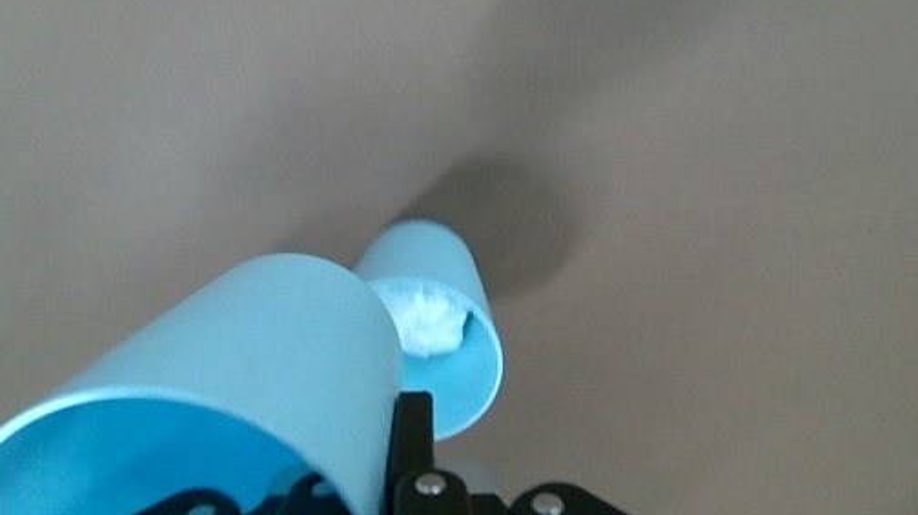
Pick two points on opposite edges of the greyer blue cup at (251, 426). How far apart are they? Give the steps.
Actual span ≈ 6.7 cm
Edge pixels: (0, 428), (390, 426)
Span in the image = √((390 - 0)² + (428 - 426)²) = 390 px
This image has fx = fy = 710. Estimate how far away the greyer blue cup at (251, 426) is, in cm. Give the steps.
Depth = focal length · actual span / span in the image = 710 · 6.7 / 390 = 12.2 cm
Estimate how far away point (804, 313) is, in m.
0.352
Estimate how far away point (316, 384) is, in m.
0.124
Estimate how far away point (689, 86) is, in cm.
31.8
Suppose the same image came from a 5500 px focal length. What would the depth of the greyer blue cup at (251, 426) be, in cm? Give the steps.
Depth = focal length · actual span / span in the image = 5500 · 6.7 / 390 = 94.5 cm
